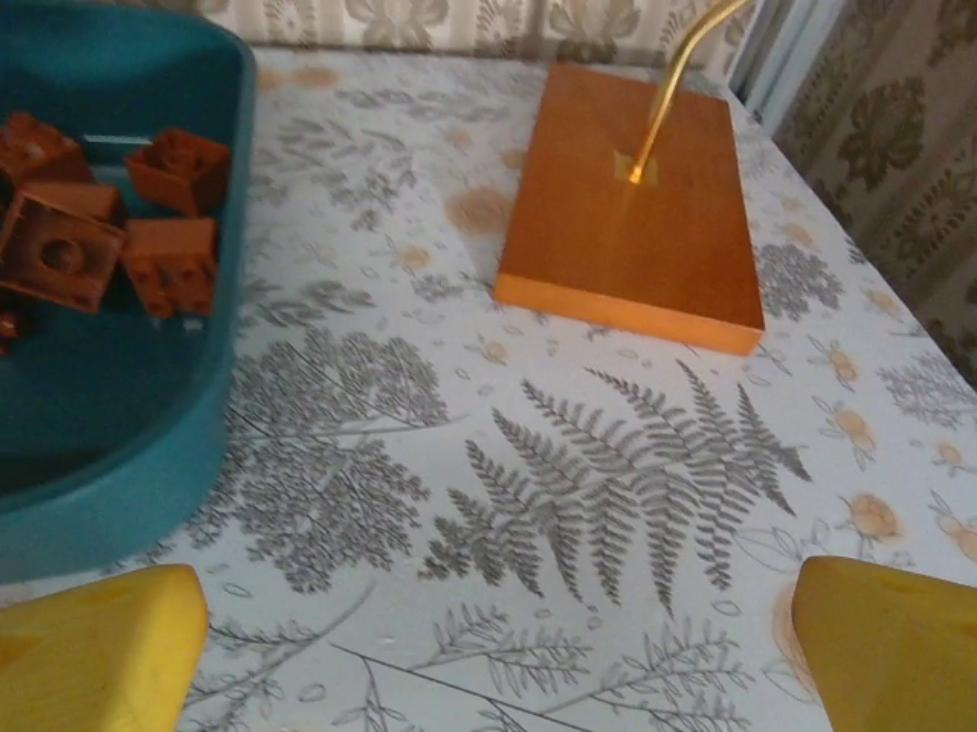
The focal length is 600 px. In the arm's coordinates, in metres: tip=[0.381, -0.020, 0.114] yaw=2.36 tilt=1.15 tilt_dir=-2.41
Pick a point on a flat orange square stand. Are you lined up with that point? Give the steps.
Flat orange square stand: at (634, 199)
Where the gripper would land if lowered straight down: (456, 715)
Offset right in the image ≈ 0.085 m
Offset up in the image ≈ 0.229 m
Image right, in the arm's axes = (cos(yaw), sin(yaw)) = (cos(2.36), sin(2.36)) = (-0.710, 0.704)
Image up, in the arm's axes = (-sin(yaw), cos(yaw)) = (-0.704, -0.710)
Move = offset right · image right + offset up · image up = 0.085 · (-0.710, 0.704) + 0.229 · (-0.704, -0.710) = (-0.222, -0.103) m
New position = tip + move = (0.381, -0.020) + (-0.222, -0.103) = (0.159, -0.123) m
Distance to move = √((-0.222)² + (-0.103)²) = 0.245 m
Lined up (within 0.02 m)? 0.245 ≥ 0.02, so no
